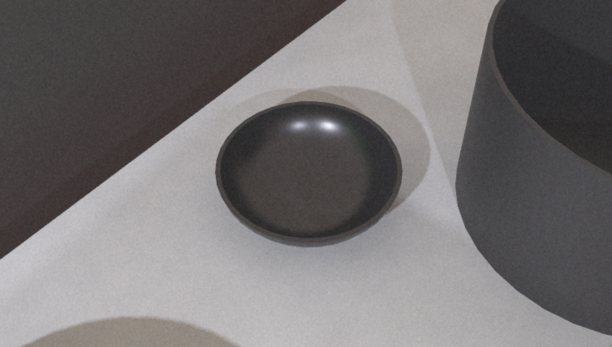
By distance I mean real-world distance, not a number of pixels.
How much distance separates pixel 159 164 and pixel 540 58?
0.266 metres

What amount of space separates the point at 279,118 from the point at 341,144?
45 millimetres

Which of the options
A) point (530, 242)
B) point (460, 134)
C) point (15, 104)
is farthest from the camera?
point (460, 134)

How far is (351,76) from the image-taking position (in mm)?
504

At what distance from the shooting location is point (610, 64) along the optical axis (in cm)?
46.1

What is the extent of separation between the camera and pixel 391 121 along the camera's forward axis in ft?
1.553

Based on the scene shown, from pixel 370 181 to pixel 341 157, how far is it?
0.029 metres

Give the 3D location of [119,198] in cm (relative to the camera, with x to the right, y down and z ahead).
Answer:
(-12.0, 1.6, 42.8)

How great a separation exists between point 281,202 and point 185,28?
0.590 feet

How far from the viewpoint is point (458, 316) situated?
373 mm

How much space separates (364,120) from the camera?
434mm

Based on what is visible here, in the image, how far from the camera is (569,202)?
312 mm

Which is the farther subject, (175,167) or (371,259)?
(175,167)

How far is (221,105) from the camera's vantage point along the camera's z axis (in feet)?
1.587

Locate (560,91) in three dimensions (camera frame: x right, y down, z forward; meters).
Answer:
(0.183, -0.059, 0.480)

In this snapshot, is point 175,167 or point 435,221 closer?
point 435,221

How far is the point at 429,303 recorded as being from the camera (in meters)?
0.378
